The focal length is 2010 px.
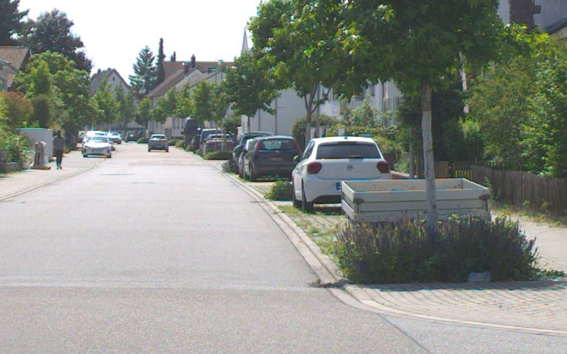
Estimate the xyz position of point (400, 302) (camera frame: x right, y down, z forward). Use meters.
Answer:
(1.13, 1.21, 19.38)

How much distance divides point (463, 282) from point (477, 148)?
28164mm

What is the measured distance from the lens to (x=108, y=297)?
1965 cm

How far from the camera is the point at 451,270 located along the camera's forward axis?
20745 millimetres

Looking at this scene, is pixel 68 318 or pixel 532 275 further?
pixel 532 275

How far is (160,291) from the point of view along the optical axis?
67.2 feet

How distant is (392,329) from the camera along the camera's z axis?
16.6 meters

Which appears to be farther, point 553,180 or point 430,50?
point 553,180

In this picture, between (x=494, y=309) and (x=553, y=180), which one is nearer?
(x=494, y=309)

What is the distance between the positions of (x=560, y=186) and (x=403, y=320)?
16.4 meters

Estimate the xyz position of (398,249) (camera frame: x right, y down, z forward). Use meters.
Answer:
(1.20, 0.75, 20.94)

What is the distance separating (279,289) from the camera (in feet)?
69.5

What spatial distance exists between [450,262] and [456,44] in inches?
93.3

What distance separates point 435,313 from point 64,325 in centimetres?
364

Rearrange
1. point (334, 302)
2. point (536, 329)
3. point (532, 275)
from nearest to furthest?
point (536, 329), point (334, 302), point (532, 275)

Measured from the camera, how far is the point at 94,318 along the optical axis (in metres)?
17.2

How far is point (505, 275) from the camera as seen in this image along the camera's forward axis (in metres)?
20.9

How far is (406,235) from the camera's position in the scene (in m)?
23.8

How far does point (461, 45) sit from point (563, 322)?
5.05 metres

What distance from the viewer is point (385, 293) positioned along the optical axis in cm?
2073

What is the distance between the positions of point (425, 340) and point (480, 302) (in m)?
3.92

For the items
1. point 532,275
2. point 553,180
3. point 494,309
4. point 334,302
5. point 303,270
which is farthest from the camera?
point 553,180

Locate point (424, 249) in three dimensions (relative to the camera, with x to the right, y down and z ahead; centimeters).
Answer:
(147, 75, 2090)
